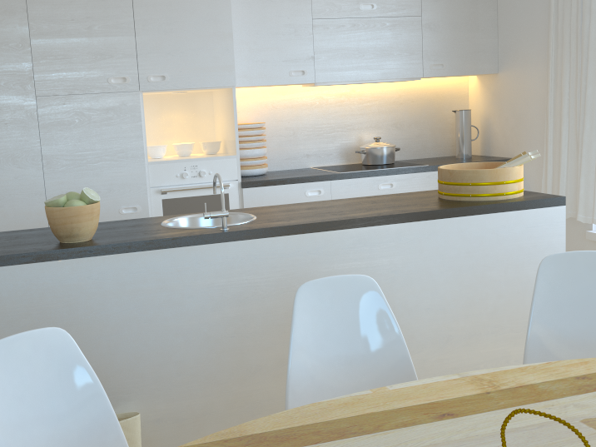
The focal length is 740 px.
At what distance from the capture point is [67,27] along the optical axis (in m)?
4.18

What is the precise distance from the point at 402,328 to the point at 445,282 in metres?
0.27

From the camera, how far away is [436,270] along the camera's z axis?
312 centimetres

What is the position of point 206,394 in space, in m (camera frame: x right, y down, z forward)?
(-0.36, 0.66, 2.85)

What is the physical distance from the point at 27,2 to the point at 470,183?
8.72 ft

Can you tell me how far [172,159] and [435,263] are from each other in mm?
2075

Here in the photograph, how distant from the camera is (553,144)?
4807 millimetres

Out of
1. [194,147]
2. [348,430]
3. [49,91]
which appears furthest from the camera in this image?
[194,147]

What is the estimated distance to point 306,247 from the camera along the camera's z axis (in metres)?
2.91

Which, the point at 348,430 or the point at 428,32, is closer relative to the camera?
the point at 348,430

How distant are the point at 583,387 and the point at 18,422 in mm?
1328

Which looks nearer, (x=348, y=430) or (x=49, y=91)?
(x=348, y=430)

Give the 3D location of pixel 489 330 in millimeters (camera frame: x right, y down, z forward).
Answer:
(825, 463, 3246)

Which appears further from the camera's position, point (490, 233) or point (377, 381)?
point (490, 233)

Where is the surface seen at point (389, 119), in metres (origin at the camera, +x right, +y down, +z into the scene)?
(0.68, -0.78, 5.58)

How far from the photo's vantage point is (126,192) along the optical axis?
4414 millimetres

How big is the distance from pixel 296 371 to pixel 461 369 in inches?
52.1

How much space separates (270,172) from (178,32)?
1248mm

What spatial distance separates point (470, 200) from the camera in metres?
3.29

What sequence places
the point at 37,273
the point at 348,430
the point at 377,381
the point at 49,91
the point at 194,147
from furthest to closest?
the point at 194,147, the point at 49,91, the point at 37,273, the point at 377,381, the point at 348,430

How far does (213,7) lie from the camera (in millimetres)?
4442

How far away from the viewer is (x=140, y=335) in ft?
8.97

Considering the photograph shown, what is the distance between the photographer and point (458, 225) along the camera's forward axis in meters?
3.12
